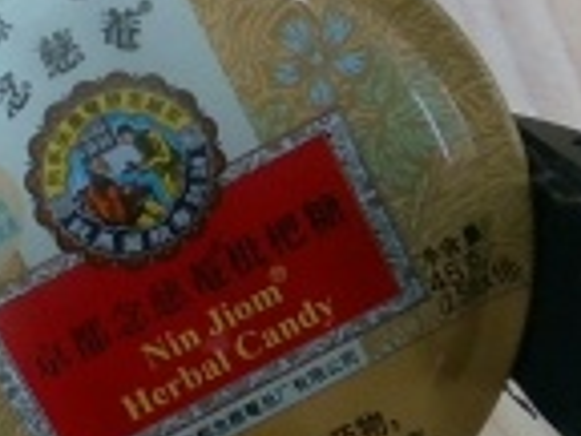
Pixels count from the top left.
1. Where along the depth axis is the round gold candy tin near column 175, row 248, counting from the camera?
0.077 m
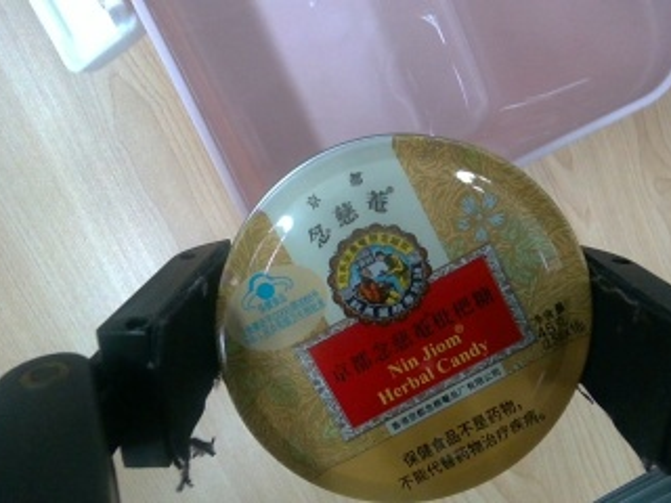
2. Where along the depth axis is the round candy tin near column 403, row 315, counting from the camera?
0.076 m
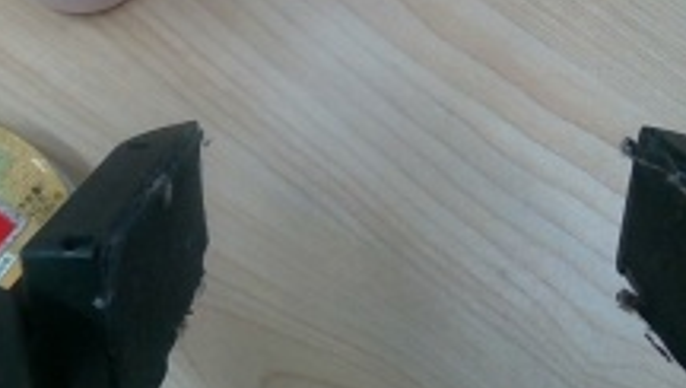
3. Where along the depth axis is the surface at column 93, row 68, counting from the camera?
0.192 m
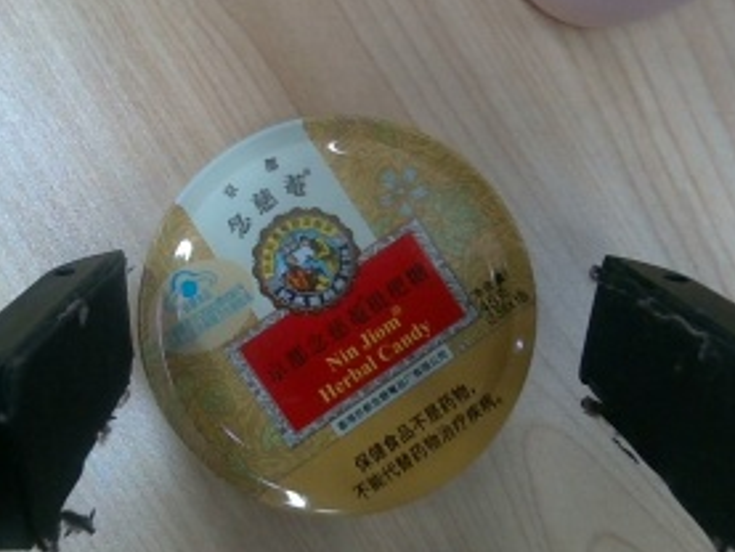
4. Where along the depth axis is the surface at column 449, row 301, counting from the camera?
0.104 m
